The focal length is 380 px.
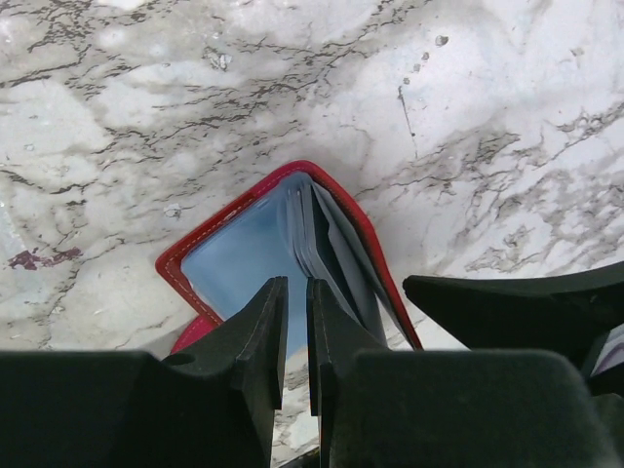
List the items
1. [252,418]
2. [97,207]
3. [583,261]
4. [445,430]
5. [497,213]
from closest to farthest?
[445,430]
[252,418]
[97,207]
[497,213]
[583,261]

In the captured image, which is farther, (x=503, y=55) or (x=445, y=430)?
(x=503, y=55)

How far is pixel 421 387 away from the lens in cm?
3.2

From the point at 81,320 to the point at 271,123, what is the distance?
5.03 inches

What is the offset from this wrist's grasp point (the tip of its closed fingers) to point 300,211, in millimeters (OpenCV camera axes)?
(-1, -33, 49)

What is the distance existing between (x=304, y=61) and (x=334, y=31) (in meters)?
0.020

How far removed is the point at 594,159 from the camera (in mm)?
315

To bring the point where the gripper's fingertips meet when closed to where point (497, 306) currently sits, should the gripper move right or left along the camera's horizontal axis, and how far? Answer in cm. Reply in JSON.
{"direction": "right", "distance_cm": 9.3}

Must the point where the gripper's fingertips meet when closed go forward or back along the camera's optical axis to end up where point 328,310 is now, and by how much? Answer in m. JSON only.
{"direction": "back", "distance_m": 0.042}

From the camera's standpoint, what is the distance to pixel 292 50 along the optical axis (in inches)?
6.76

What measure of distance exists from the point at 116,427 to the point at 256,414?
5.1 centimetres

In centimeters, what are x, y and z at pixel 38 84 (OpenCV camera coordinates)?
(-10.0, -5.6, 13.6)

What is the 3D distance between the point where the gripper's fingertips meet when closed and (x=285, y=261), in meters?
0.065

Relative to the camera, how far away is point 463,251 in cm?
28.3

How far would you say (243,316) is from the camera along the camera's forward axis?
10.2cm

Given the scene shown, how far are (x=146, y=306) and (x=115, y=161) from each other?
7.2cm

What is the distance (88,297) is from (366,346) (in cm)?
14.7

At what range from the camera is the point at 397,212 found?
0.781 ft

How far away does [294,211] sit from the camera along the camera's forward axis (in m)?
0.199

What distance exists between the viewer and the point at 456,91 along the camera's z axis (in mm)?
223

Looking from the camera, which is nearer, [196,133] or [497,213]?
[196,133]

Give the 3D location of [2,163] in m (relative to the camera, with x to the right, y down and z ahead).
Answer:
(-0.116, -0.028, 0.140)

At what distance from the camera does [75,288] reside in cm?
16.9

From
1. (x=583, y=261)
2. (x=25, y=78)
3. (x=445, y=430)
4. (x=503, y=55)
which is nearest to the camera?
(x=445, y=430)

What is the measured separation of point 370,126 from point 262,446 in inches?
6.52

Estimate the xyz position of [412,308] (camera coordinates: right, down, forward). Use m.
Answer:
(0.072, 0.052, 0.282)

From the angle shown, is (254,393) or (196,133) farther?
(196,133)
